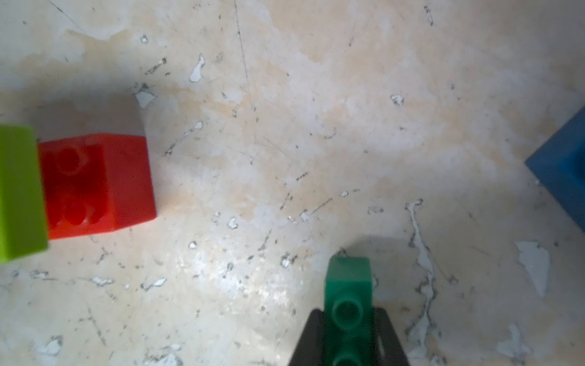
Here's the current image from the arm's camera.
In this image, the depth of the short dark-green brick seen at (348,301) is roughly 0.09m.
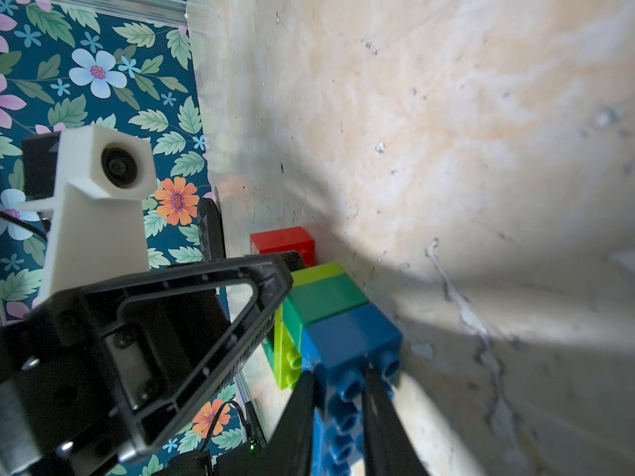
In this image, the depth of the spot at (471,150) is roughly 0.06m.
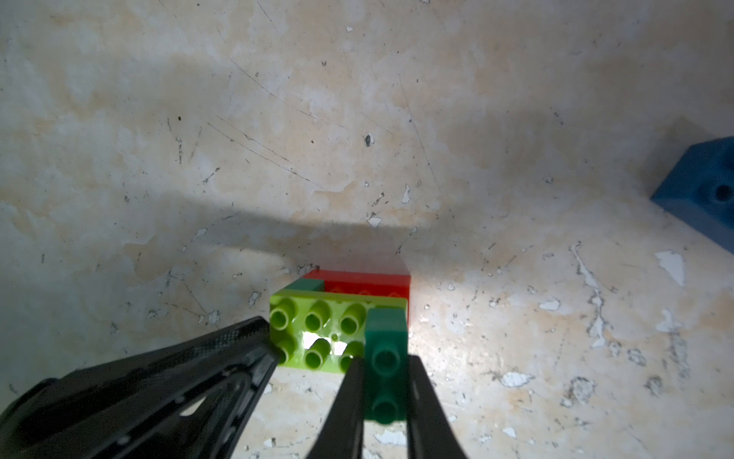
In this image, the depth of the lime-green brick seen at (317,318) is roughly 0.11m.
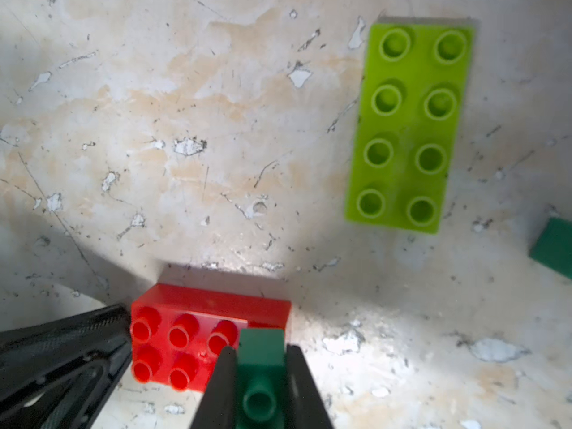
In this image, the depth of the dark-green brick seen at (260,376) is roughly 0.08m.
